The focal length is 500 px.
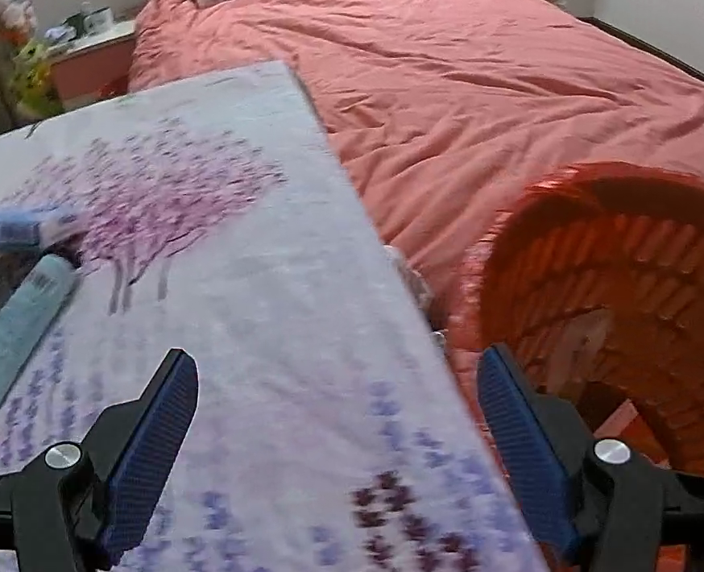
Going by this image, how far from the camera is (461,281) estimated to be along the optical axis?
0.837ft

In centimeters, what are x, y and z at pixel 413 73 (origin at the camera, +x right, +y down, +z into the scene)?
(14.3, -48.0, 105.7)

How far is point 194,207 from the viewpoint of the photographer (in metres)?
0.301

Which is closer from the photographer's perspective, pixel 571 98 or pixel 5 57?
pixel 571 98

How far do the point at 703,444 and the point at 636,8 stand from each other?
2.895 metres

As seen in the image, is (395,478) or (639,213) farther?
(639,213)

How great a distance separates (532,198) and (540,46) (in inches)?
43.90

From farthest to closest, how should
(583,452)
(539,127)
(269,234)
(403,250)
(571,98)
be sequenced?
1. (571,98)
2. (539,127)
3. (403,250)
4. (269,234)
5. (583,452)

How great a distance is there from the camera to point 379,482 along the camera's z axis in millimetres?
173

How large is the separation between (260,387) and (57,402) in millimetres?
101

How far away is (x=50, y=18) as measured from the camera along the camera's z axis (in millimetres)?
1742

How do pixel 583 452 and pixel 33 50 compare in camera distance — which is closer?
pixel 583 452

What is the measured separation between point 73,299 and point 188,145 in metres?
0.166

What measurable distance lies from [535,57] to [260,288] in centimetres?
114.8

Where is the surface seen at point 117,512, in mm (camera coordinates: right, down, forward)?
(-37, 38, 69)

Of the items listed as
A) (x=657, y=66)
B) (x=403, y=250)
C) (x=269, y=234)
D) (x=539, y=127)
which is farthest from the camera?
(x=657, y=66)

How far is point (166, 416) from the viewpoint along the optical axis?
97mm

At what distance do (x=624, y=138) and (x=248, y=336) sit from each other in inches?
33.10

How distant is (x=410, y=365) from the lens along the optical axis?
0.682ft

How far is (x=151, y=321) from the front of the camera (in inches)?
9.30

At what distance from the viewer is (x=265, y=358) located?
21.7 cm

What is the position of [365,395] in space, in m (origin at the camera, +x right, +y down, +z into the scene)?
(0.005, 0.045, 0.200)

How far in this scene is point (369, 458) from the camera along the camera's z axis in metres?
0.180
